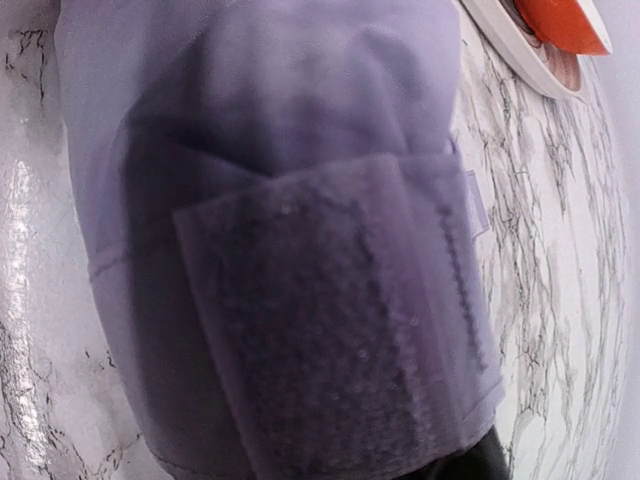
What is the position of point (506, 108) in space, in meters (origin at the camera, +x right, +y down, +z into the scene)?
(0.122, -0.081, 0.182)

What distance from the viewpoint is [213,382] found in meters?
0.06

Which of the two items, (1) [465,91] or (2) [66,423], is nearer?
(2) [66,423]

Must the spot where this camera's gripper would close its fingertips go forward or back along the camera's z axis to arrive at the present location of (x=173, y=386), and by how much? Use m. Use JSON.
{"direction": "back", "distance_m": 0.038}

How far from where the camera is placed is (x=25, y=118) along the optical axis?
0.231 ft

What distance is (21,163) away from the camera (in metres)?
0.07

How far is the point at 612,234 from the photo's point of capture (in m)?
0.29

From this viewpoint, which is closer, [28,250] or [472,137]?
[28,250]

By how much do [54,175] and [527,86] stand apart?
283 mm

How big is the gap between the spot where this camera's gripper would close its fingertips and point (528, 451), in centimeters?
19.4

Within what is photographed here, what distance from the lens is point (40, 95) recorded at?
0.238ft

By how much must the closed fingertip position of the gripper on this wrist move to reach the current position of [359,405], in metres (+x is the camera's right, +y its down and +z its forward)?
(0.007, -0.024, -0.041)

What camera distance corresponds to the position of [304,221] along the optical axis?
54 millimetres

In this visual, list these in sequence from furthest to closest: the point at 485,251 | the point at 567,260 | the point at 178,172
the point at 567,260 > the point at 485,251 > the point at 178,172

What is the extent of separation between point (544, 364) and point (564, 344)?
0.04 m

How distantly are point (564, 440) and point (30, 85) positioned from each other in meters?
0.40

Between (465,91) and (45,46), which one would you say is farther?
(465,91)

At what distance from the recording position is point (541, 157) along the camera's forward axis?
200 mm

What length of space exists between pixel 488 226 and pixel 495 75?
4.14 inches

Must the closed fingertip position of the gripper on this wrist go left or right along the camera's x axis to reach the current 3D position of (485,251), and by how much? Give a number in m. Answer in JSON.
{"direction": "right", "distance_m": 0.083}

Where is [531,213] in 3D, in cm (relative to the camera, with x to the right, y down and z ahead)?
(13.5, -1.5, 18.2)

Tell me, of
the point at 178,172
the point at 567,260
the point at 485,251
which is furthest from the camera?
the point at 567,260

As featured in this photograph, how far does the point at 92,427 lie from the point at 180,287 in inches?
2.42

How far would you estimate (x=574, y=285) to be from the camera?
0.21 meters

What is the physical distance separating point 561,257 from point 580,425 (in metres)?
0.19

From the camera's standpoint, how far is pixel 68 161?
77 mm

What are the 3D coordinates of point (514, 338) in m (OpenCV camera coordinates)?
(0.112, 0.056, 0.163)
